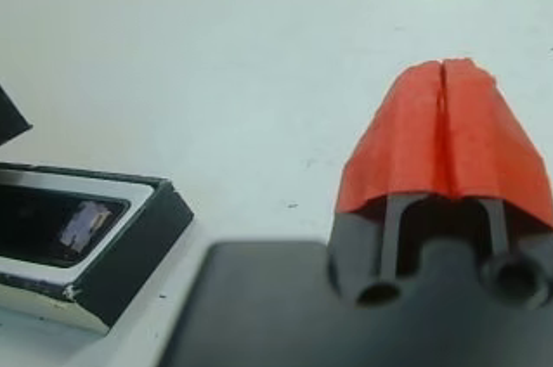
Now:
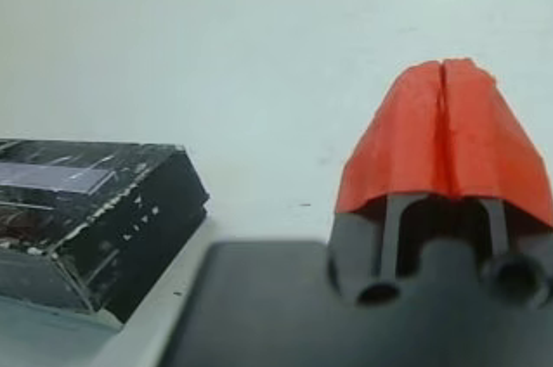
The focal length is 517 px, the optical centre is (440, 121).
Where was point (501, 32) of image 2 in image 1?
[490, 29]
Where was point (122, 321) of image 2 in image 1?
[108, 324]
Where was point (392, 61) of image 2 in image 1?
[389, 62]
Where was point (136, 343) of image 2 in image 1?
[121, 347]
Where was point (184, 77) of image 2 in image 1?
[174, 80]
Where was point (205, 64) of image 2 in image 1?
[194, 67]
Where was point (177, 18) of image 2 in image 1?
[168, 21]
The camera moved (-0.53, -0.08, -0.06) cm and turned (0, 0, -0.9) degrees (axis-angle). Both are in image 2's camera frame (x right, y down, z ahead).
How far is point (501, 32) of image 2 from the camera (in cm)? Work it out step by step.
In image 1: (490, 29)
Lens distortion: small
Without the rotation = (490, 29) rotated by (0, 0, 0.9) degrees = (491, 30)
Parallax in x = 491 − 501 = -10 px
Pixels from centre = 491 − 440 = 51 px
Depth = (focal length × move right − pixels from centre × move ahead) / parallax = (517 × (-0.53) − 51 × (-0.06)) / (-10) = (-274.01 − (-3.06)) / (-10) = -270.95 / (-10) = 27.1 cm
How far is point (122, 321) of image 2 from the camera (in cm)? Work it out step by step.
In image 1: (108, 324)
Lens distortion: small
Without the rotation = (108, 324) rotated by (0, 0, 0.9) degrees = (105, 319)
Parallax in x = 105 − 122 = -17 px
Pixels from centre = 105 − 440 = -335 px
Depth = (focal length × move right − pixels from centre × move ahead) / parallax = (517 × (-0.53) − (-335) × (-0.06)) / (-17) = (-274.01 − 20.1) / (-17) = -294.11 / (-17) = 17.3 cm
